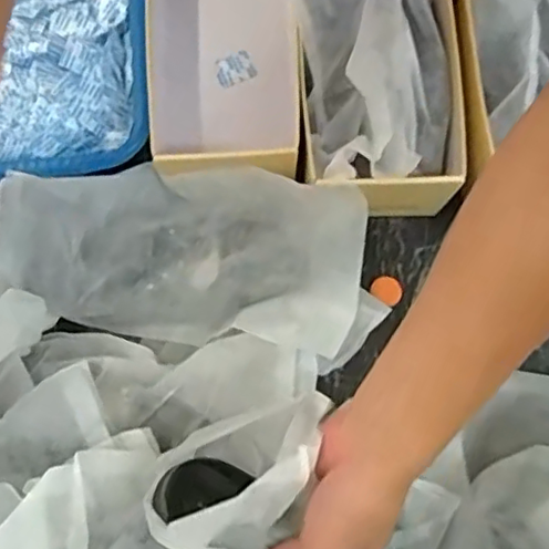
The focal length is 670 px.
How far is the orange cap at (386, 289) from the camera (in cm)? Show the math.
Endpoints: (373, 280), (401, 299)
True size ≈ 3.0 cm
Size in the image = sqrt((401 - 373)^2 + (299 - 280)^2) = 34 px
Distance = focal length * true size / size in the image = 670 * 3.0 / 34 = 59.1 cm
